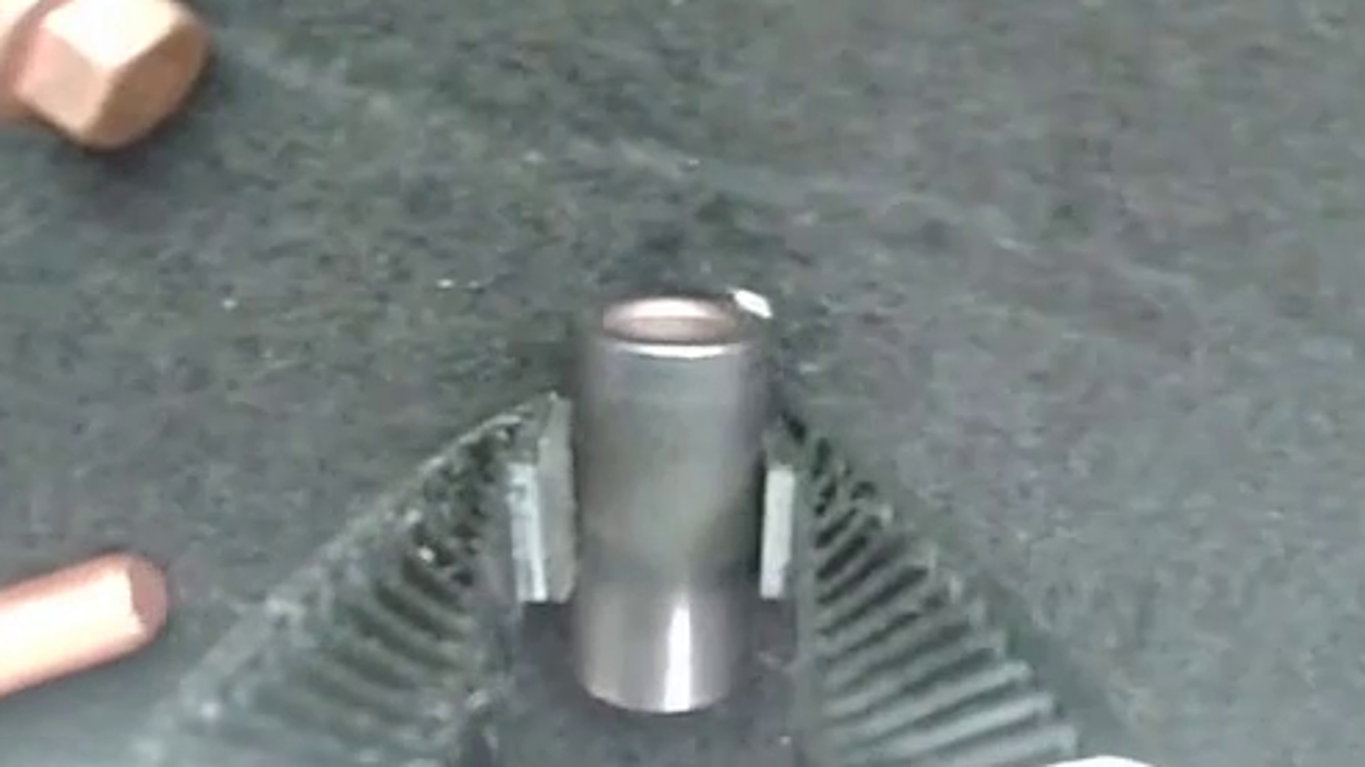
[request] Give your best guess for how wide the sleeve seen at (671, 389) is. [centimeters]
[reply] 1.6 cm.
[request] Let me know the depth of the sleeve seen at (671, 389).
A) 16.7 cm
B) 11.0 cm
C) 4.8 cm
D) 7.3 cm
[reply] B)
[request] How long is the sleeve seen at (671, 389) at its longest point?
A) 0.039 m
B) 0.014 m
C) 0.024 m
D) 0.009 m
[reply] A)
